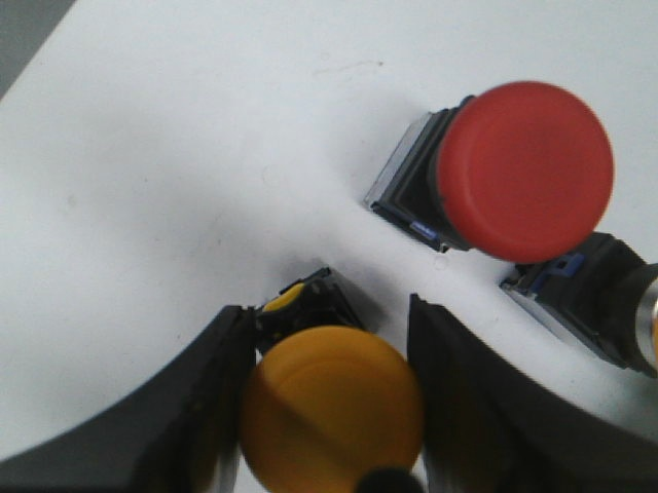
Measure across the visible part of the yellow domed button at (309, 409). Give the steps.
Physical size ≈ 3.7 cm
Edges: (242, 409), (422, 409)
Apparent size = 422 - 242 = 180 px
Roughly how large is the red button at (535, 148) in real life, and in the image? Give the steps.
Physical size ≈ 3.7 cm
Edges: (488, 252), (562, 90)
Apparent size = √((562 - 488)² + (252 - 90)²) = 178 px
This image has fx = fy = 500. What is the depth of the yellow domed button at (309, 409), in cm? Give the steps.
Distance = focal length × physical size / apparent size = 500 × 3.7 / 180 = 10.3 cm
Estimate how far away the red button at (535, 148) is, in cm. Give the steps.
Distance = focal length × physical size / apparent size = 500 × 3.7 / 178 = 10.4 cm
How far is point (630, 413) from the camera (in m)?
0.195
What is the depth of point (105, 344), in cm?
16.8
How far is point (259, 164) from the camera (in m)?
0.173
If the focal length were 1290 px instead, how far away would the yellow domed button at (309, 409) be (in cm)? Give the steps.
Distance = focal length × physical size / apparent size = 1290 × 3.7 / 180 = 26.5 cm
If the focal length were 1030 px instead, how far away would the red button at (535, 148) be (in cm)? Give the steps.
Distance = focal length × physical size / apparent size = 1030 × 3.7 / 178 = 21.4 cm
